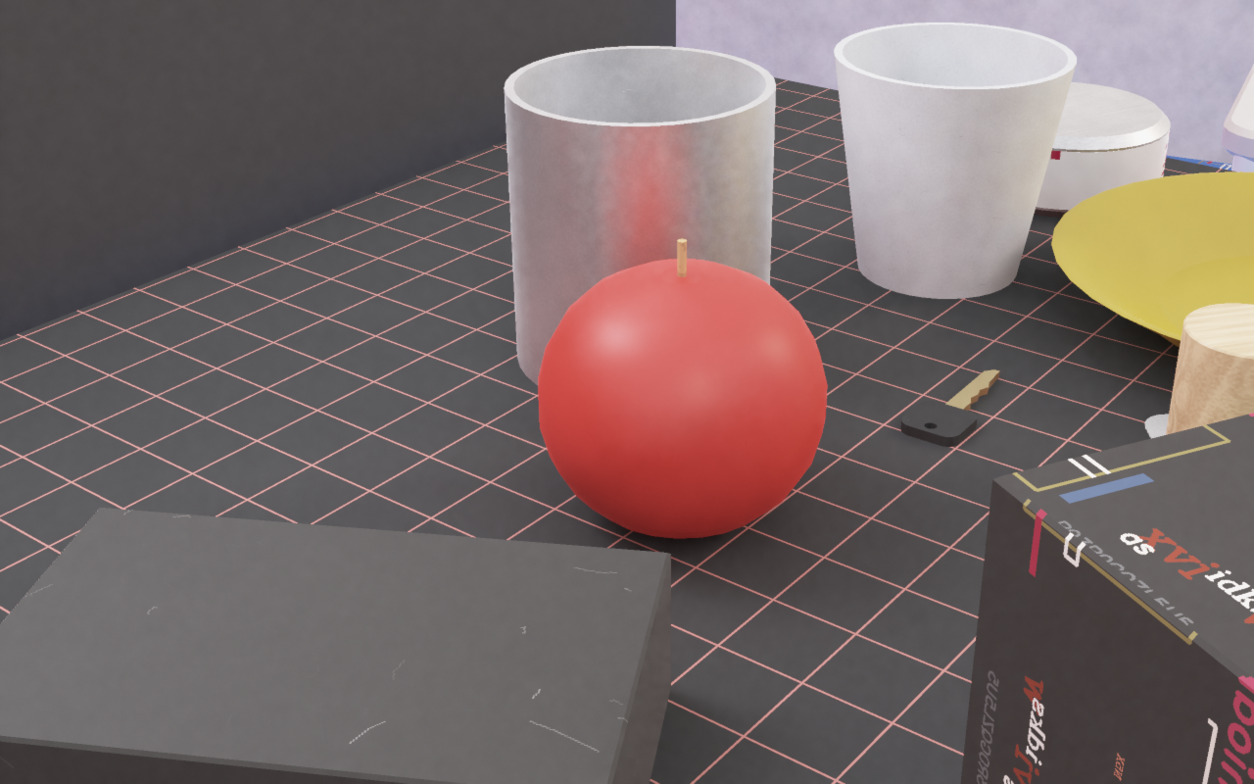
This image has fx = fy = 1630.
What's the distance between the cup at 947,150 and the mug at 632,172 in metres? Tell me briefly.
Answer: approx 0.136 meters
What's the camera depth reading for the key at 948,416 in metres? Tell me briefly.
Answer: About 0.519 meters from the camera.
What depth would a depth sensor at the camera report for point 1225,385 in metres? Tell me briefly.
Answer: 0.463 meters or so.
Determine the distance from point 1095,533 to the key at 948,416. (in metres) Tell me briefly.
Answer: They're about 0.280 meters apart.
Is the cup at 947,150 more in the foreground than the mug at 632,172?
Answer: No.
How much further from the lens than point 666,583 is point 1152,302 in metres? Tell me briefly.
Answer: 0.209 meters more distance.
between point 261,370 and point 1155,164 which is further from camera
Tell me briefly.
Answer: It would be point 1155,164.
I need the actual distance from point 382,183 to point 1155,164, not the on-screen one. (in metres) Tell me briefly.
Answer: Roughly 0.342 meters in a straight line.
